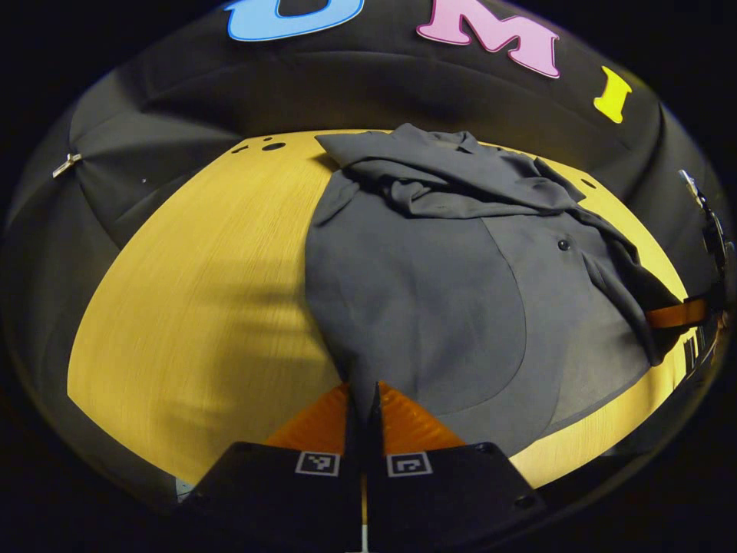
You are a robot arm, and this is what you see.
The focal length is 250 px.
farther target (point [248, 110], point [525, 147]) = point [525, 147]
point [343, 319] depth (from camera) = 17 cm
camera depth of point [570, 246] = 22 cm
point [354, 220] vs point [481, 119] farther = point [481, 119]
